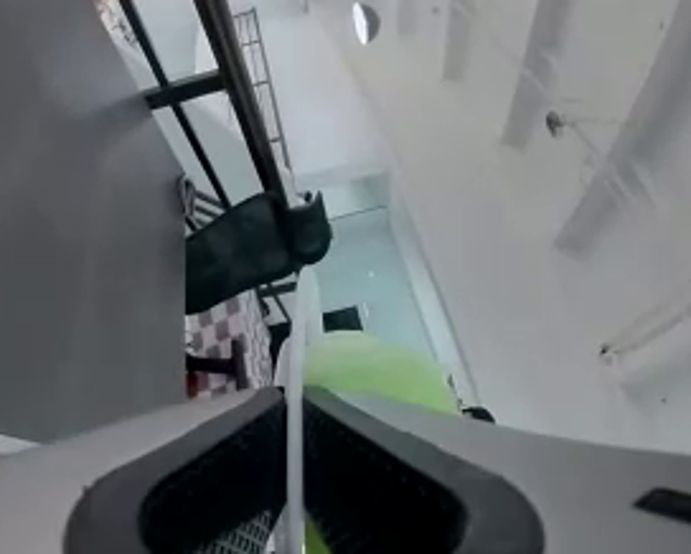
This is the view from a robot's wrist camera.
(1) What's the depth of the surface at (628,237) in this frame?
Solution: 246 cm
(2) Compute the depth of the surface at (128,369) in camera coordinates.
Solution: 50 cm
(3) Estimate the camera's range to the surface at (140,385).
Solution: 52 cm
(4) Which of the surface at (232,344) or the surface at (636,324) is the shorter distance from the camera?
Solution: the surface at (232,344)
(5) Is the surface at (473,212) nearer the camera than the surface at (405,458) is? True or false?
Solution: false
